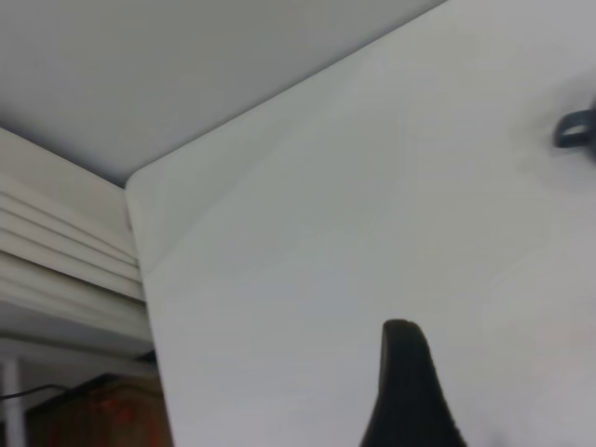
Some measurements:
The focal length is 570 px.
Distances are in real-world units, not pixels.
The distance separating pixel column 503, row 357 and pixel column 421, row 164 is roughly twenty-four centimetres.
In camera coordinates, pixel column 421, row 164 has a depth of sixty-nine centimetres.
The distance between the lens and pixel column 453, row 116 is seventy centimetres.
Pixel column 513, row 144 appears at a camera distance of sixty-six centimetres.
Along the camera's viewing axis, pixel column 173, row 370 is seventy-three centimetres out.
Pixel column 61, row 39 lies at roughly sixty centimetres from the camera.
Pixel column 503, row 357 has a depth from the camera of sixty centimetres.
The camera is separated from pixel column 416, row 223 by sixty-seven centimetres.
